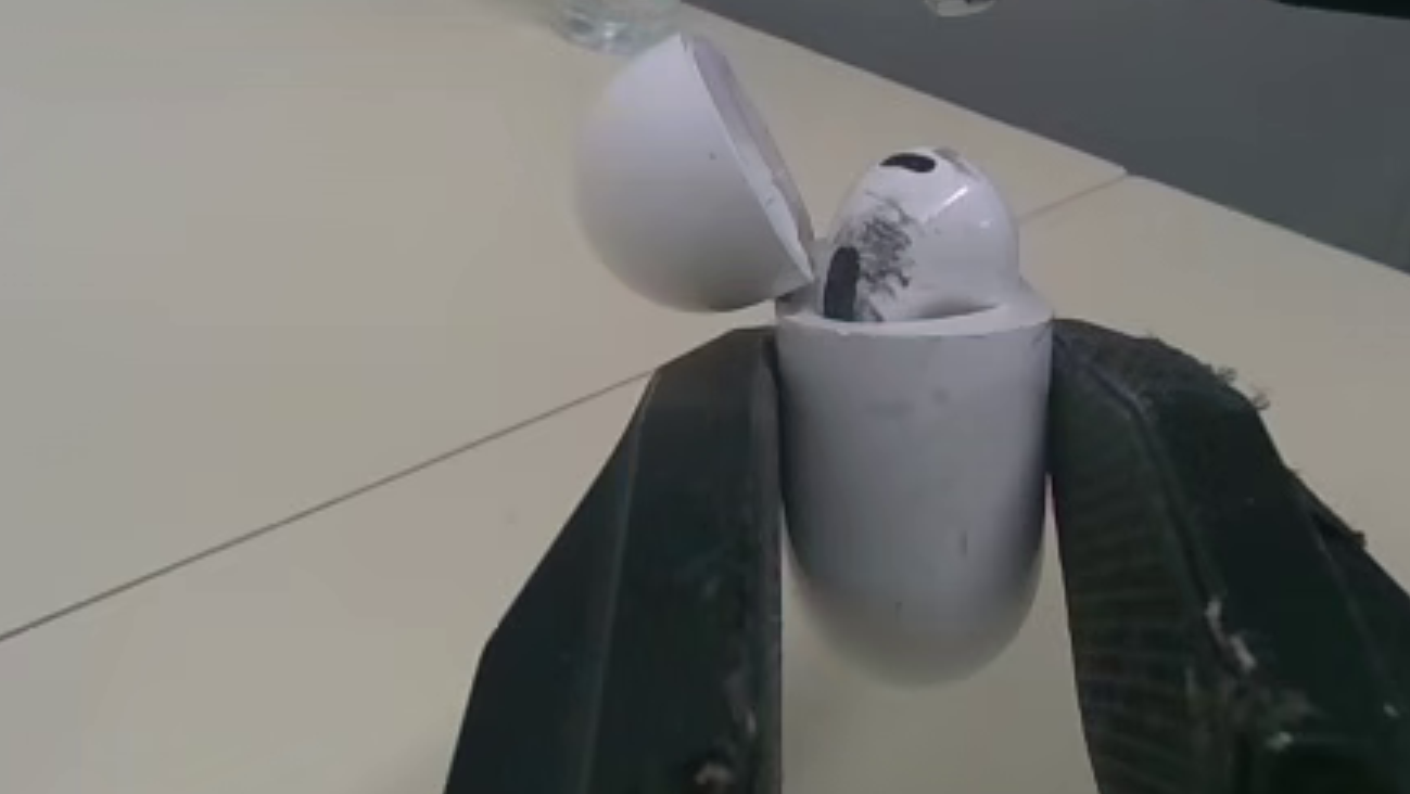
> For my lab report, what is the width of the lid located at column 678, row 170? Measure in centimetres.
Probably around 1.5 cm.
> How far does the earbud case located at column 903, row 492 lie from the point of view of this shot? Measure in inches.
Close to 3.4 in.
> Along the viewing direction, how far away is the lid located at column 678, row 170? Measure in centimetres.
The camera is 8.8 cm from the lid located at column 678, row 170.
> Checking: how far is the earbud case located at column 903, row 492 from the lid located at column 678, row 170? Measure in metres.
roughly 0.027 m
